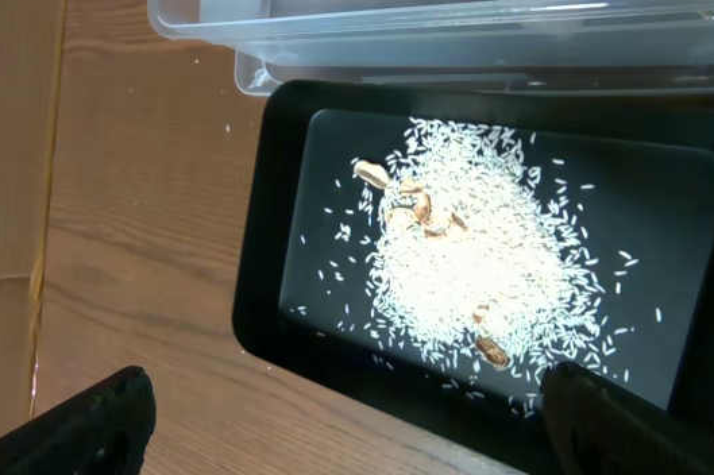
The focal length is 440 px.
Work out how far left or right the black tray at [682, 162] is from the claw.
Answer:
170 mm right
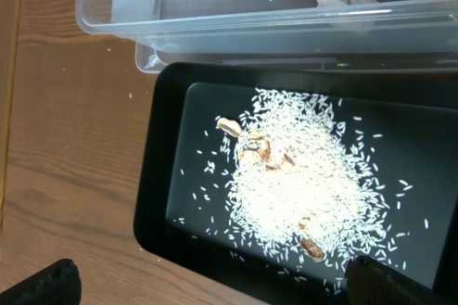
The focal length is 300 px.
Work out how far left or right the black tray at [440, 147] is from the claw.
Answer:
170 mm right
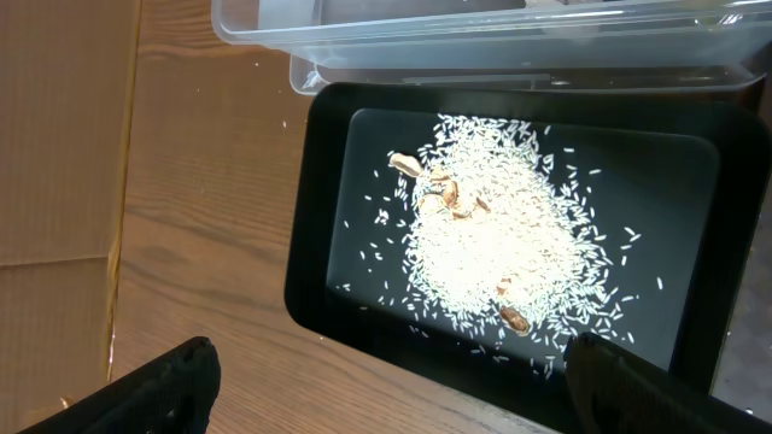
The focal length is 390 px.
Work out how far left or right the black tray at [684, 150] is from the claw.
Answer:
168 mm right
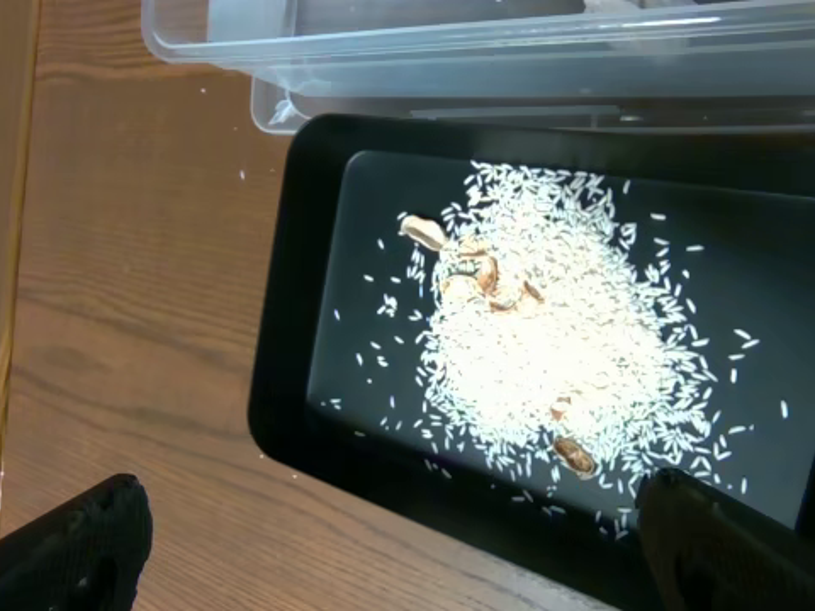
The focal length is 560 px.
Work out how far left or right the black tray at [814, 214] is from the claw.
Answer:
170 mm right
